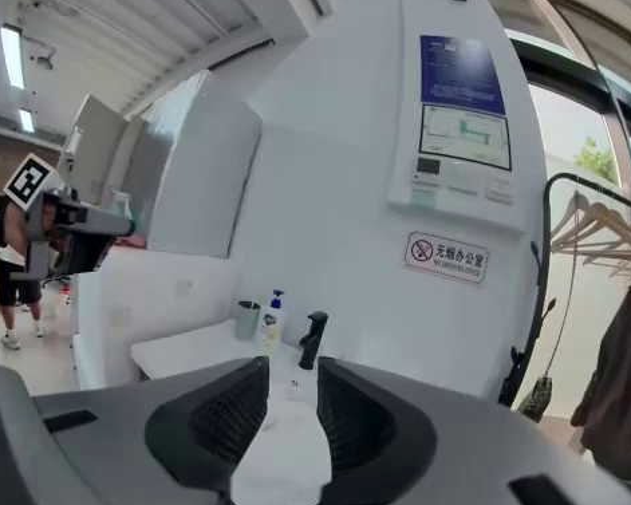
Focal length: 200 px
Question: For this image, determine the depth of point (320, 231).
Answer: 71.3 cm

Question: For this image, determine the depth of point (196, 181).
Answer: 61.3 cm

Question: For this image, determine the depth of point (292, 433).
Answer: 34.1 cm

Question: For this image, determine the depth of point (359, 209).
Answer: 67.5 cm

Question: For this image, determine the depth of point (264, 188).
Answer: 81.6 cm

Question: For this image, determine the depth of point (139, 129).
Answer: 65.2 cm

